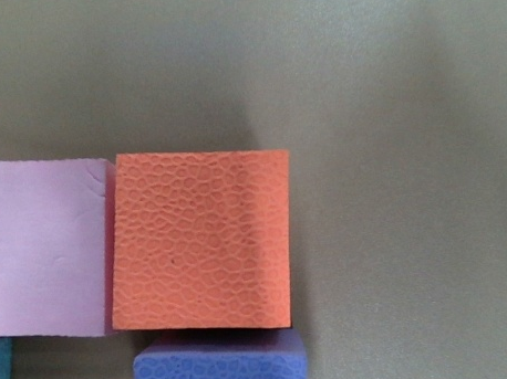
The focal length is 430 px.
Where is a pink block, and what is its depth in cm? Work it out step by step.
Location: (24, 227)
Edge pixels: (23, 161), (23, 335)
Apparent size = 335 - 161 = 174 px
True size ~ 5.8 cm
Distance from the camera = focal length * true size / apparent size = 430 * 5.8 / 174 = 14.3 cm
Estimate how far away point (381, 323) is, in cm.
19.5
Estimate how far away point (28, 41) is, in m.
0.213
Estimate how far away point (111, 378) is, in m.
0.196
